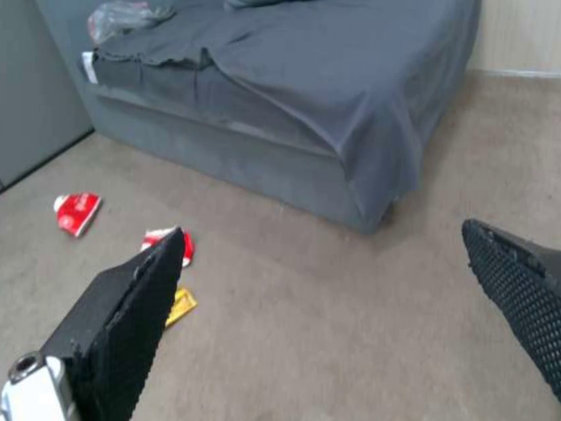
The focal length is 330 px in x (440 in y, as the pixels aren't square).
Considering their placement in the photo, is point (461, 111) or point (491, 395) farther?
point (461, 111)

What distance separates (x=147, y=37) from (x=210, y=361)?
882 millimetres

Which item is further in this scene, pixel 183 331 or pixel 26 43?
pixel 26 43

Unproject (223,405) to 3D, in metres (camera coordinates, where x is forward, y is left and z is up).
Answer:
(0.572, 0.100, -0.257)

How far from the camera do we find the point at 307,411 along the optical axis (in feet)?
1.748

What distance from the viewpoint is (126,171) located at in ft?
4.047

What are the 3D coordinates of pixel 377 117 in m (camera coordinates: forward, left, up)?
(0.563, -0.167, 0.120)

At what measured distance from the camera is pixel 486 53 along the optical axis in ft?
3.697

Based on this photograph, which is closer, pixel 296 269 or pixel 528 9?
pixel 296 269

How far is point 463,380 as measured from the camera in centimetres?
50.7

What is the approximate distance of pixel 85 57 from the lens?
1199 mm

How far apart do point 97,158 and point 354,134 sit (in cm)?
117.8

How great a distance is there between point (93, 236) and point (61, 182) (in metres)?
0.426

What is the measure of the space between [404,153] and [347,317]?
0.848 feet

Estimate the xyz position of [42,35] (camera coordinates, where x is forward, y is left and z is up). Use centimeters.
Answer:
(135.1, 95.5, 52.6)

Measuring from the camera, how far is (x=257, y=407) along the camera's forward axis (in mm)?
557

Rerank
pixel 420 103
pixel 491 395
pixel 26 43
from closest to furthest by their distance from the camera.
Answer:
pixel 491 395
pixel 420 103
pixel 26 43

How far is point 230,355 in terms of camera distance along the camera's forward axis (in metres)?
0.636

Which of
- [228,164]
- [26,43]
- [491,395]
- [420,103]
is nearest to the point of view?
[491,395]

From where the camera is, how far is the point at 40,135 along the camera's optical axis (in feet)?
4.616

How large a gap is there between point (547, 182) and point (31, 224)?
4.974ft

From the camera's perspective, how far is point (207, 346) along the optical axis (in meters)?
0.658

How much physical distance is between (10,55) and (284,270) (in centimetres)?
129.4
